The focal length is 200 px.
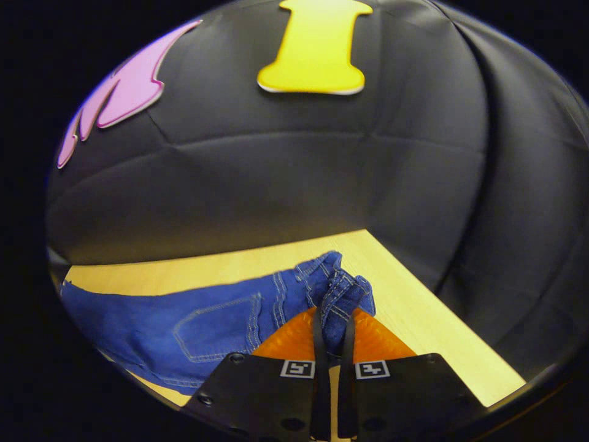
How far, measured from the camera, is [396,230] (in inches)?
16.12

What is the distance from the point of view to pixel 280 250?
37.0 centimetres

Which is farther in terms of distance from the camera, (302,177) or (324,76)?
(302,177)

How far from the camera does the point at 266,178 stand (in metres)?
0.291

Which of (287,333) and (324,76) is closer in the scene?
(287,333)

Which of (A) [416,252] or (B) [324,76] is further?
(A) [416,252]

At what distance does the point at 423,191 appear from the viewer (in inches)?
14.10

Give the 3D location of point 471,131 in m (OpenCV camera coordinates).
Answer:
(0.399, -0.253, 0.273)

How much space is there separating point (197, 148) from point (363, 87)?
0.261m

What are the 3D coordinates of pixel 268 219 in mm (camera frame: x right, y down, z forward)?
(-46, -3, 340)

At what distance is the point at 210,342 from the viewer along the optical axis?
154 millimetres

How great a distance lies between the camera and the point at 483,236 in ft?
0.951

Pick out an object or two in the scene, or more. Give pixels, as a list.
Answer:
- waist [343, 294]

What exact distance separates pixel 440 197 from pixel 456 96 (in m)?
0.282

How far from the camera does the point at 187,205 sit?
0.933 ft

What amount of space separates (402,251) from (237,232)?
1.224 feet

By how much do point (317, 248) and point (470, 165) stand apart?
430 millimetres

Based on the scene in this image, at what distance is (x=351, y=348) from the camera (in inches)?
2.92
